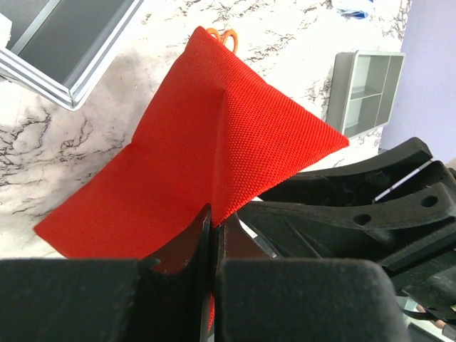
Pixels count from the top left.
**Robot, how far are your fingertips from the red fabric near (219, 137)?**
39 mm in a straight line.

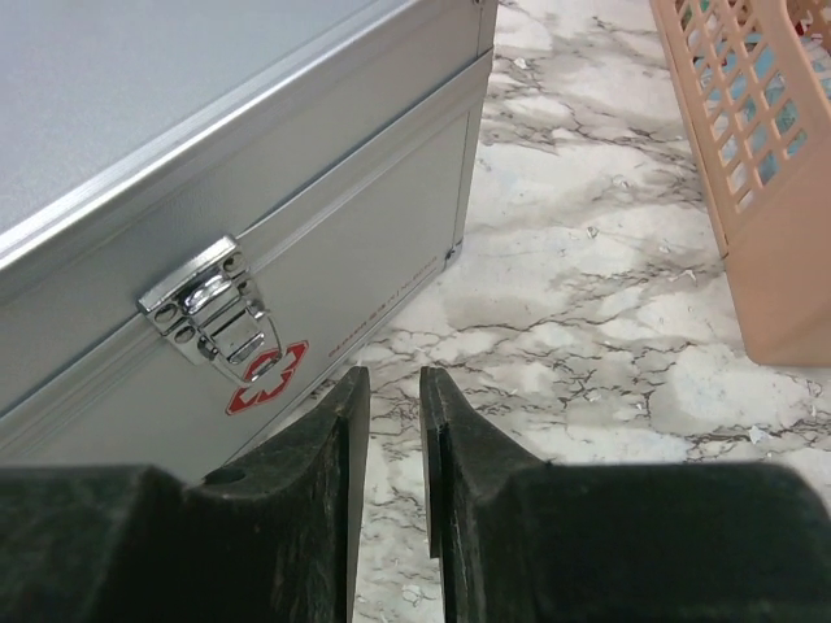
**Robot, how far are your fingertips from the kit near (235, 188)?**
66 mm in a straight line.

